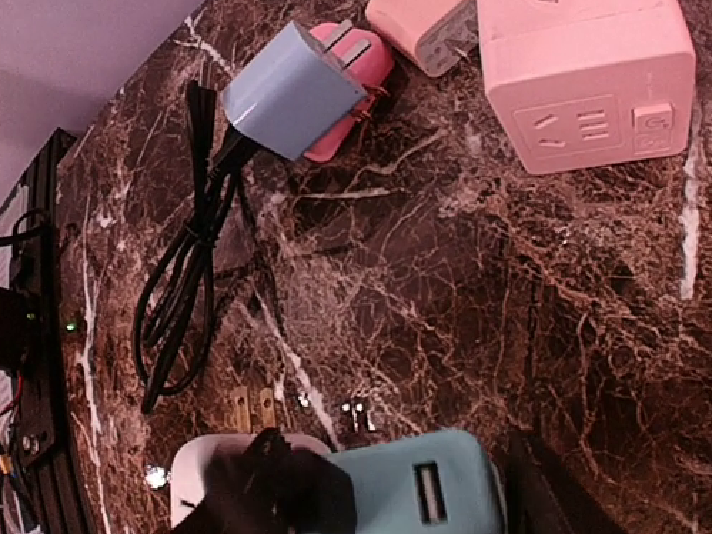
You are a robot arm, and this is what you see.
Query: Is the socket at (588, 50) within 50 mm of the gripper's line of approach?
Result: No
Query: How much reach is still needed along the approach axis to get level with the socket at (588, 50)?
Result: ~59 mm
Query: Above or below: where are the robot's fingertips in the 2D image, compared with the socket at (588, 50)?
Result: Below
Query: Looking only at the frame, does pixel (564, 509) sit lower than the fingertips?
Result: Yes
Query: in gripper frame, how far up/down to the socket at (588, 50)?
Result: Up: 73 mm
